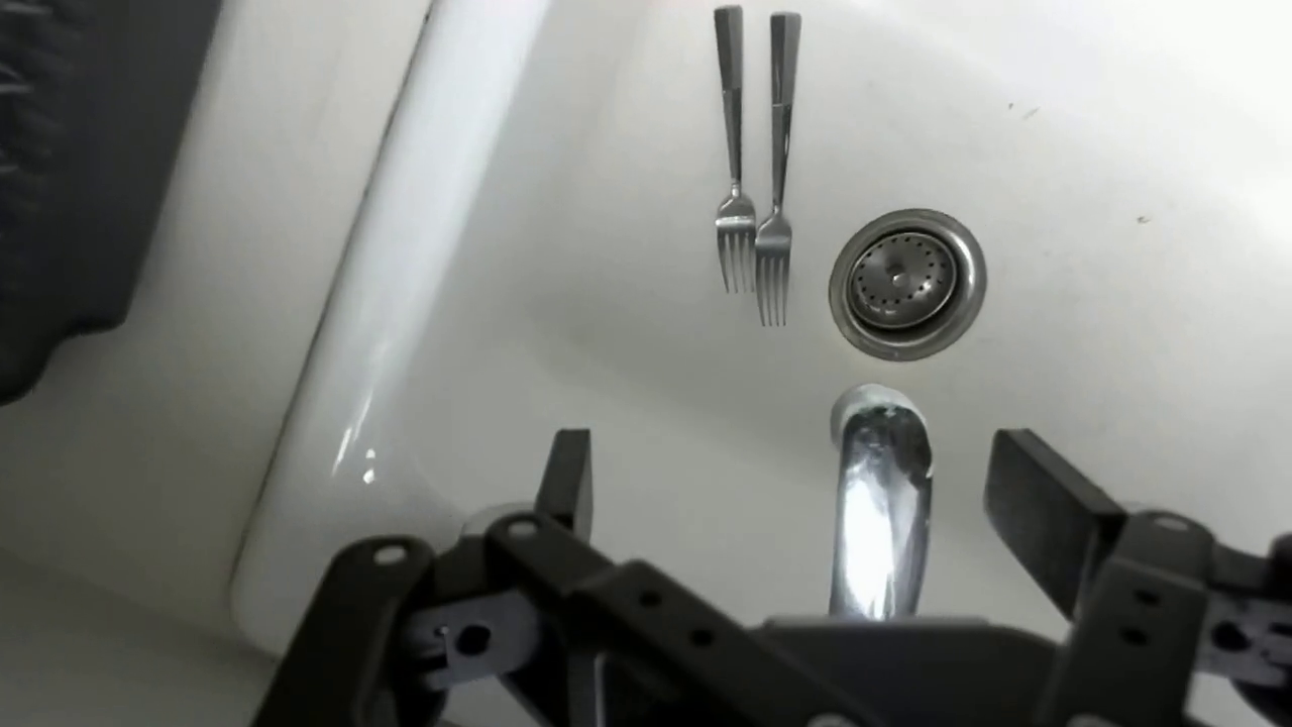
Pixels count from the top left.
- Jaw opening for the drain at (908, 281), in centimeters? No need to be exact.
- That'd be about 11 cm.
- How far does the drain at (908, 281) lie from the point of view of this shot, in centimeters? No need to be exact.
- 55 cm or so.
